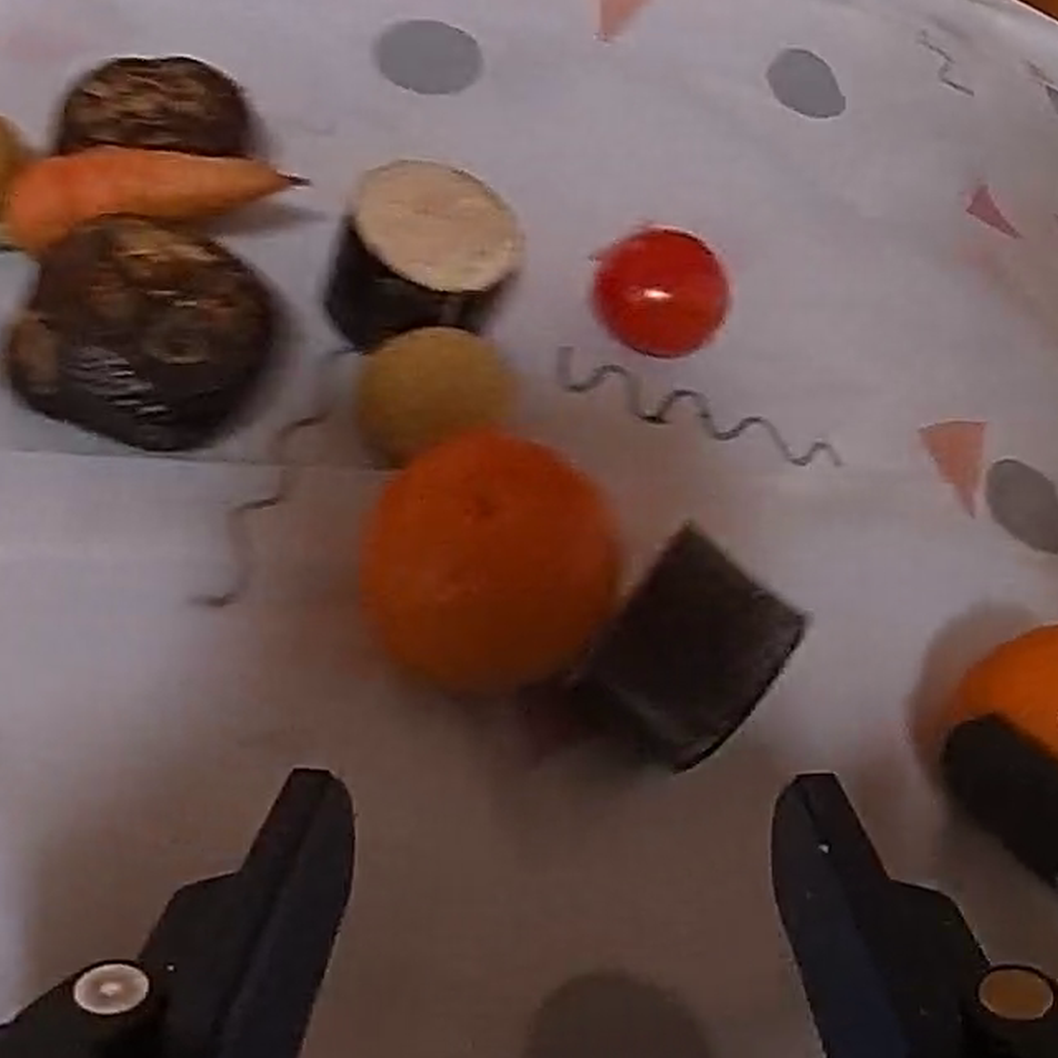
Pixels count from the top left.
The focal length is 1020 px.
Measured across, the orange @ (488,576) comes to 3.7 centimeters.
